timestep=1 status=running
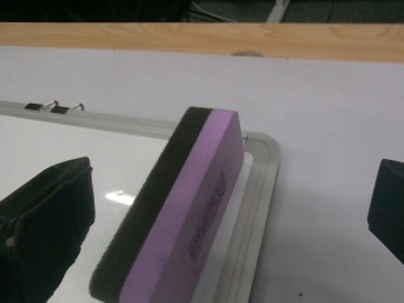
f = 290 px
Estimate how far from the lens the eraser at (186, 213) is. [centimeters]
Somewhere near 12.3 centimetres.

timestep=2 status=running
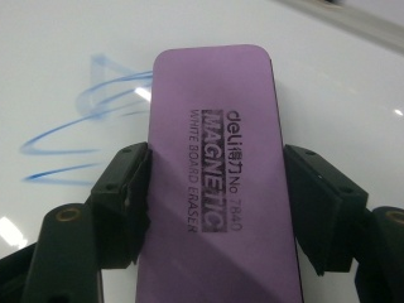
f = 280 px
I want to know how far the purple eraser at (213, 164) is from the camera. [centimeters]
It's 8.8 centimetres away.

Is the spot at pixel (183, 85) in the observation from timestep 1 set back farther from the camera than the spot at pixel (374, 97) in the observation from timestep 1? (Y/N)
Y

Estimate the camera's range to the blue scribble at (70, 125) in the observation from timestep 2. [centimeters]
14.0 centimetres or so.

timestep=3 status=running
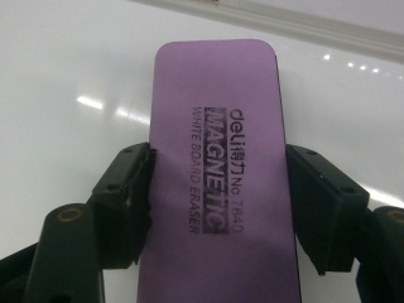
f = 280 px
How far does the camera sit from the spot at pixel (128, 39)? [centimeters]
Maybe 15.1 centimetres.

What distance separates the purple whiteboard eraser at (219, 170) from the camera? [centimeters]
The camera is 8.7 centimetres from the purple whiteboard eraser at (219, 170).

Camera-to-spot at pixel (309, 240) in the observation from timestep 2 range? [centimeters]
Its depth is about 7.8 centimetres.

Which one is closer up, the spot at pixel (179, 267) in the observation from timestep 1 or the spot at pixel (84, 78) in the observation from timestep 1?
The nearer one is the spot at pixel (179, 267) in the observation from timestep 1.

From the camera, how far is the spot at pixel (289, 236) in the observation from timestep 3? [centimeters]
Maybe 8.1 centimetres.

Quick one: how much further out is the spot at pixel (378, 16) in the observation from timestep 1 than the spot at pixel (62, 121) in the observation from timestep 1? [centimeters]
Looks like 117.7 centimetres.

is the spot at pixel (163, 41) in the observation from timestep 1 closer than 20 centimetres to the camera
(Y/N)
N

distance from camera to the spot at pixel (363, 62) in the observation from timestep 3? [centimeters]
I'd say 14.6 centimetres.

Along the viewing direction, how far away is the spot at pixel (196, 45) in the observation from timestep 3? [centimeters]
Somewhere near 10.1 centimetres.

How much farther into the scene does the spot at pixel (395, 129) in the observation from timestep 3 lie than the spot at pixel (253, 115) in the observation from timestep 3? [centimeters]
The spot at pixel (395, 129) in the observation from timestep 3 is farther by 4.1 centimetres.

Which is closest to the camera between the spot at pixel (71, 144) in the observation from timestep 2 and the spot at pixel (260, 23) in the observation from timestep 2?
It looks like the spot at pixel (71, 144) in the observation from timestep 2 is nearer.

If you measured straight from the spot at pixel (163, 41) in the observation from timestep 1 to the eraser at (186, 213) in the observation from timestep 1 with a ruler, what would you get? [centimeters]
I'd say 29.7 centimetres.

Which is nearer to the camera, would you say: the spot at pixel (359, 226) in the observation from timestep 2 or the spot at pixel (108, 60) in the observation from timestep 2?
The spot at pixel (359, 226) in the observation from timestep 2 is in front.

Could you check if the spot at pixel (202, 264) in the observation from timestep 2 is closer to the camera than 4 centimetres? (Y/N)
N

